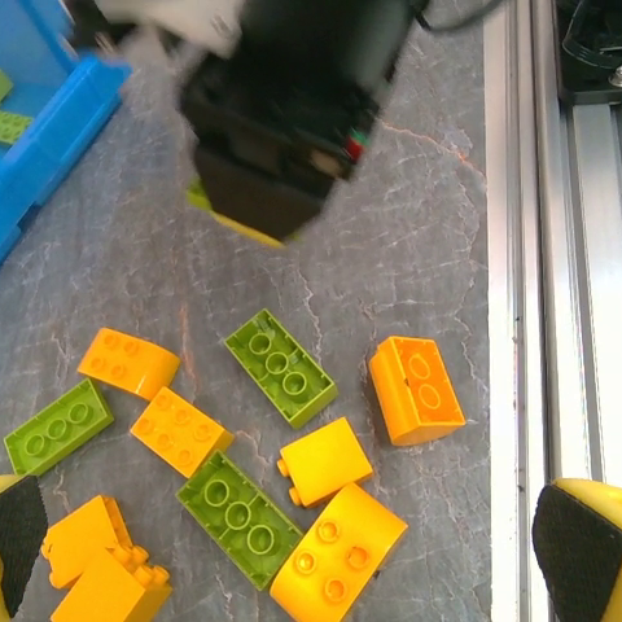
which direction should the gripper slide sideways so it gets farther from the green brick at (x=244, y=521)?
right
If someone slid the green brick at (x=244, y=521) over to the orange brick at (x=131, y=363), would it travel up or down in the frame?
up
The orange brick at (x=131, y=363) stays where it is. Does the green brick at (x=244, y=521) need to be moved left or right to reach it?
left
